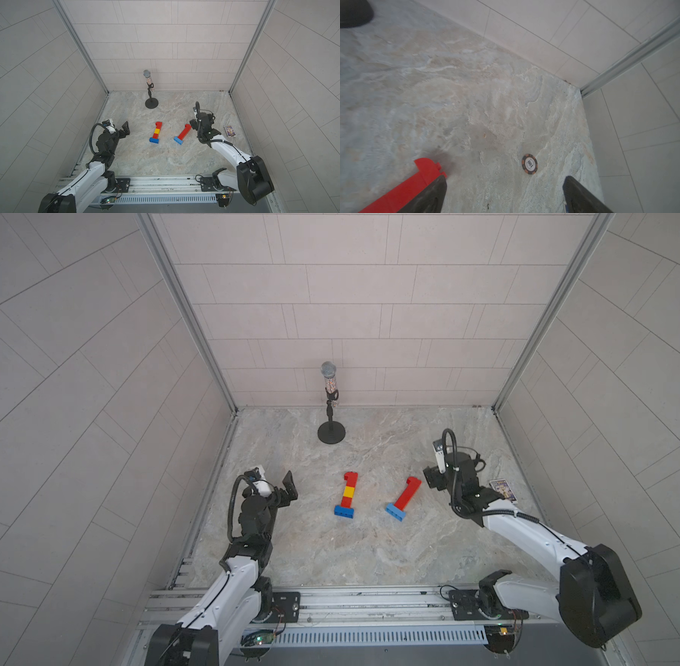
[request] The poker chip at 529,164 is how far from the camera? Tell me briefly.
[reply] Somewhere near 10.7 inches.
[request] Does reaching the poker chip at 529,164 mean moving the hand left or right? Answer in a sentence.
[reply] Pretty sure it's right.
